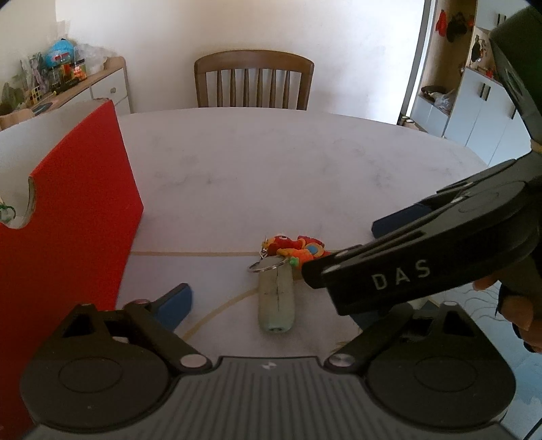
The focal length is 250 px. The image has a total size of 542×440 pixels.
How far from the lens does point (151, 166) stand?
26.4cm

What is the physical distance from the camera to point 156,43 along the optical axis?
74.3cm

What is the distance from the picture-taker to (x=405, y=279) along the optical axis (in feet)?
0.244

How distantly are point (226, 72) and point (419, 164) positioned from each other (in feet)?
2.677

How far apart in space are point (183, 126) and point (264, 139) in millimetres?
126

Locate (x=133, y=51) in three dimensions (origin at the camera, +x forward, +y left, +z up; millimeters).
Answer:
(744, 550, 712)

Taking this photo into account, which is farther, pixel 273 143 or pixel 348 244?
pixel 273 143

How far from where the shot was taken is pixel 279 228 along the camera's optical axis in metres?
0.209

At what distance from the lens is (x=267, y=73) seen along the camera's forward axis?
0.864m

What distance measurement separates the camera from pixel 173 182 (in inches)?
9.64

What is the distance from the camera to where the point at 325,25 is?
0.759m

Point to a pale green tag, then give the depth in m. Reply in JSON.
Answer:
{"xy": [276, 301], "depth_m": 0.147}

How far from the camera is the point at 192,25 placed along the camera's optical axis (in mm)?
715

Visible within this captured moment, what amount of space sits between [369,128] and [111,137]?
36.9 centimetres

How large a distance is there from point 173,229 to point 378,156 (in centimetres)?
26.8

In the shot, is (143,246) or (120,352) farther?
(143,246)

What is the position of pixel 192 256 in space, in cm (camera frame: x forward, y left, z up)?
(18.4, 5.7, -2.3)

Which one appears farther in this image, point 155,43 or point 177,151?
point 155,43
